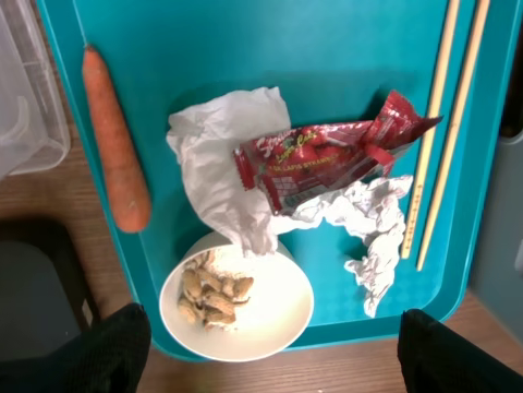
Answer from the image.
Question: To move the carrot closer to the middle of the picture, which way would it have to go, right or left?
Answer: right

Question: If a line-scan sensor read this frame column by column starting from the right edge, which would it capture first, the carrot or the shiny red snack wrapper?
Answer: the shiny red snack wrapper

